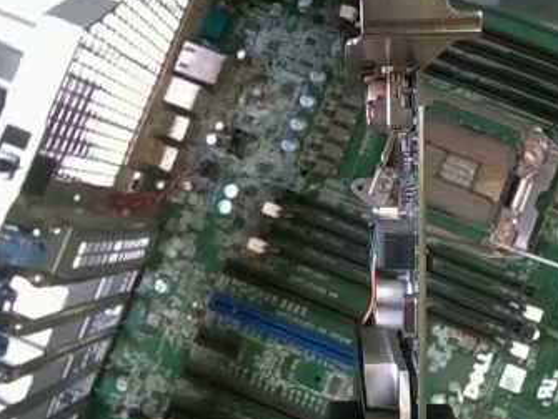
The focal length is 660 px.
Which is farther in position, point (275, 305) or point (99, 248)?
point (275, 305)

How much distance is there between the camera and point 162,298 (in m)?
0.380

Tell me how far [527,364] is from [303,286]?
4.99 inches

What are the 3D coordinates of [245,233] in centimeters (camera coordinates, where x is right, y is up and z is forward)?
(-1.8, -1.3, 37.2)

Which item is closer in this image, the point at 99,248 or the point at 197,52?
the point at 99,248

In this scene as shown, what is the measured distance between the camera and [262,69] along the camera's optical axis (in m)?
0.373

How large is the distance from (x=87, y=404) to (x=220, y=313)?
0.296 ft

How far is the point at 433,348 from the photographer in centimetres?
35.2

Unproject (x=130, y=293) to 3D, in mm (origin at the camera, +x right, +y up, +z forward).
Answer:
(-82, -47, 380)

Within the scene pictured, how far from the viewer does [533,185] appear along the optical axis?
33.7cm

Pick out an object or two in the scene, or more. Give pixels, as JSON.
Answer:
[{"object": "gpu", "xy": [388, 213]}]

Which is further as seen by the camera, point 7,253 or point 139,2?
point 139,2

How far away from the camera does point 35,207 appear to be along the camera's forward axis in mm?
274

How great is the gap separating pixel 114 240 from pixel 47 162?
7.9 cm

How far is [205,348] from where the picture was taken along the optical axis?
37.4 cm

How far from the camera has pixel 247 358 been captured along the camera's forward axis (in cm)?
37.1

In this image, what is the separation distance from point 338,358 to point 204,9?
20.6 cm

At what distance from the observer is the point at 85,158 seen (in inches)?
12.03
